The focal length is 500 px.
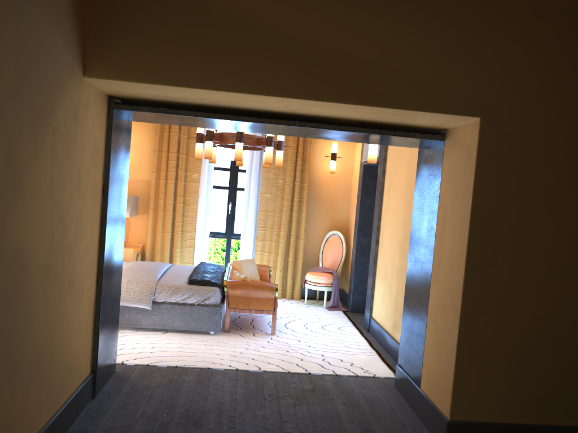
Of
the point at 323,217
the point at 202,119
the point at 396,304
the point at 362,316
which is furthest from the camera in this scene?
the point at 323,217

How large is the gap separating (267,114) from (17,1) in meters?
1.95

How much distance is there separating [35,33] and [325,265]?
6.00 m

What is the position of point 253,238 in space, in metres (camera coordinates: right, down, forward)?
(-0.56, 0.17, 7.79)

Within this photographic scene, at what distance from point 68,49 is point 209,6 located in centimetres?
87

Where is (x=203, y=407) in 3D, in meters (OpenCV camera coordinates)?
(-0.63, 1.33, 3.67)

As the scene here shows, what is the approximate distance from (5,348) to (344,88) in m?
2.33

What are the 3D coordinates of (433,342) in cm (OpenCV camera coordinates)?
(107, 85, 369)

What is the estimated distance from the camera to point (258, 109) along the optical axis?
3.60m

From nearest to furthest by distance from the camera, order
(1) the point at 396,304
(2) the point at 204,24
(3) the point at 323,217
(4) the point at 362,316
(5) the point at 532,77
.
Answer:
(2) the point at 204,24, (5) the point at 532,77, (1) the point at 396,304, (4) the point at 362,316, (3) the point at 323,217

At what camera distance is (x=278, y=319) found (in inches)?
256

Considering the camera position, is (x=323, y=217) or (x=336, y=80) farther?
(x=323, y=217)

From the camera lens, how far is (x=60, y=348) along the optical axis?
117 inches

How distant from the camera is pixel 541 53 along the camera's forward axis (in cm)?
323

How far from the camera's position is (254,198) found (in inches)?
305

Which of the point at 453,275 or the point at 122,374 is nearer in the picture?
the point at 453,275

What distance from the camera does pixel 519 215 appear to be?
3.28 m

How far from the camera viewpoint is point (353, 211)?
7790 millimetres

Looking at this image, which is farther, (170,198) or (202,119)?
(170,198)

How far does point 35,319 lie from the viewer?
2.57 metres

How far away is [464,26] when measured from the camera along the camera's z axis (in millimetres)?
3178

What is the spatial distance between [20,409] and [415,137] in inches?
120

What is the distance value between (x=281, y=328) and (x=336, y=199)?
2740mm
